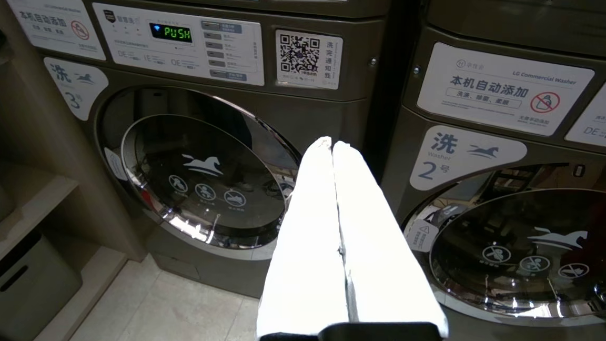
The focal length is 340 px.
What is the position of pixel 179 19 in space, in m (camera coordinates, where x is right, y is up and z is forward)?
(-0.186, 0.228, 0.525)

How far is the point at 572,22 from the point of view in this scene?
397 mm

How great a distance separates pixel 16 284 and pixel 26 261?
65 mm

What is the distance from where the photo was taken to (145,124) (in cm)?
73.5

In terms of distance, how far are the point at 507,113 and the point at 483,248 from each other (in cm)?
34.3

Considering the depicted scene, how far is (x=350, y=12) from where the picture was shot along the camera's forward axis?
18.45 inches

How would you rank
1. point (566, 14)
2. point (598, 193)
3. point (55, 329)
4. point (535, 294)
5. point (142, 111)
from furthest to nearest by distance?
point (55, 329) → point (535, 294) → point (142, 111) → point (598, 193) → point (566, 14)

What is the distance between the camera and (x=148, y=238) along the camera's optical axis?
3.659ft

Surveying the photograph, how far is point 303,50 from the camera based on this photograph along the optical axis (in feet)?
1.71

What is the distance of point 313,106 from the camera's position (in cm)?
58.8

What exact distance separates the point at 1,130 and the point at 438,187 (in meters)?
1.09

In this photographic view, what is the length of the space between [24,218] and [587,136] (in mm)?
1213

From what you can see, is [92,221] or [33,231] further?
[92,221]

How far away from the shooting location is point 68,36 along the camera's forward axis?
0.61 m

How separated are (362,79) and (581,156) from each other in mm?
337

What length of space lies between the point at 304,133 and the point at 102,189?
2.317 feet

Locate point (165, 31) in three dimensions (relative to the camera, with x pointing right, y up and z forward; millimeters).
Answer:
(-215, 219, 545)

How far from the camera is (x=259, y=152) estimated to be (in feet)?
2.29

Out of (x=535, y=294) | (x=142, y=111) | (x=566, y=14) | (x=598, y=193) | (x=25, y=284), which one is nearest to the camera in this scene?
(x=566, y=14)

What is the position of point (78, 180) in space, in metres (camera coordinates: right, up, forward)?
(-0.644, -0.029, 0.990)

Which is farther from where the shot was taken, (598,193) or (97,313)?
(97,313)

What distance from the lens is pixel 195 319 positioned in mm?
1171

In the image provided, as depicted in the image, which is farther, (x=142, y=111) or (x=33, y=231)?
(x=33, y=231)
